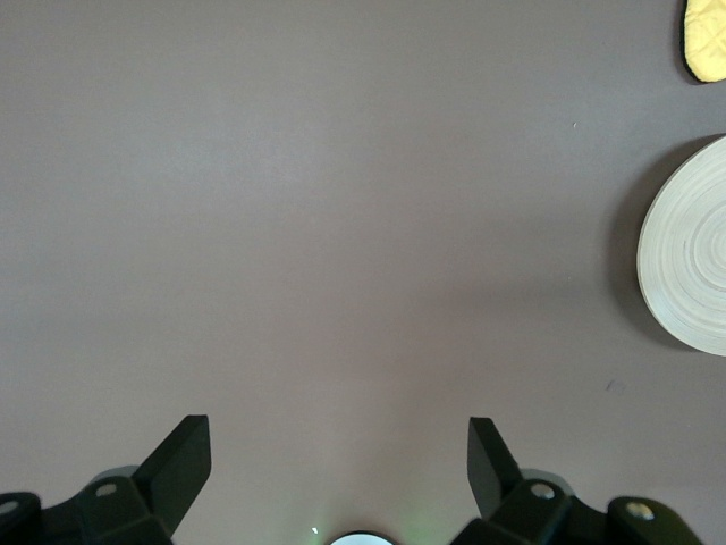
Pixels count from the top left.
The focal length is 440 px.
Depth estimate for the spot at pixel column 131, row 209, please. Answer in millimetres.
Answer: Approximately 622 millimetres.
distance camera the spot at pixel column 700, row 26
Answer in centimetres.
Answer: That's 53.3 centimetres.
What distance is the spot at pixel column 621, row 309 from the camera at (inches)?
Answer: The depth is 24.5 inches.
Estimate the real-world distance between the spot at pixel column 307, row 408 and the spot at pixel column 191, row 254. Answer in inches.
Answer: Approximately 11.3 inches.
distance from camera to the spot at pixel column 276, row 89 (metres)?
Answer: The camera is 0.579 metres from the spot at pixel column 276, row 89.
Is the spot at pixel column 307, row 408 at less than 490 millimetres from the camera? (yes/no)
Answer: no
